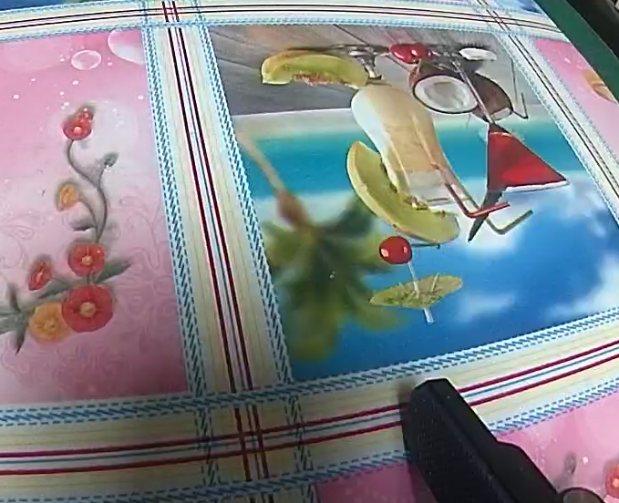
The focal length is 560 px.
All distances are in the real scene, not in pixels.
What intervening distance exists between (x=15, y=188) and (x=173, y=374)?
0.210 ft

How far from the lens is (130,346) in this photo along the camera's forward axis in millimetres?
113

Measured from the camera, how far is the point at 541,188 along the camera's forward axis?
16.6cm

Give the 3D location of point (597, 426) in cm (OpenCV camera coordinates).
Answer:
(7.5, 4.4, 12.5)

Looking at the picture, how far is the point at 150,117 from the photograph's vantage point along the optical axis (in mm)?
149

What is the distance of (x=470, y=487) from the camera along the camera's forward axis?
0.290ft

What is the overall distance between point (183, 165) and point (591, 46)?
206 millimetres

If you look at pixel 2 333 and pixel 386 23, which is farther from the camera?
pixel 386 23

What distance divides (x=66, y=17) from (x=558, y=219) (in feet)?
0.572

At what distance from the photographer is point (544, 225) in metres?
0.158

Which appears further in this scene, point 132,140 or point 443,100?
point 443,100

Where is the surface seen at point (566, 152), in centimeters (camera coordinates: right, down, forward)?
(9.1, -3.2, 18.0)

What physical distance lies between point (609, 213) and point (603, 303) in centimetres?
3.7

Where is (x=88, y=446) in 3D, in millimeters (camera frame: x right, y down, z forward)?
(-41, 39, 99)

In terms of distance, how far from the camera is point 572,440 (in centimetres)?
12.2

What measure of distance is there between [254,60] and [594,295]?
0.126 m

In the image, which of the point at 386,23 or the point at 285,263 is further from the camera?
the point at 386,23

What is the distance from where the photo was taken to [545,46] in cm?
21.9

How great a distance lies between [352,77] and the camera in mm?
176

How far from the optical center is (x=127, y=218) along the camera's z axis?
130mm

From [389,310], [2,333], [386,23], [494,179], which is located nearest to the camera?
[2,333]

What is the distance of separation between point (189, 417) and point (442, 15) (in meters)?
0.184

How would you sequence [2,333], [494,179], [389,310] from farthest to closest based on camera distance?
[494,179], [389,310], [2,333]
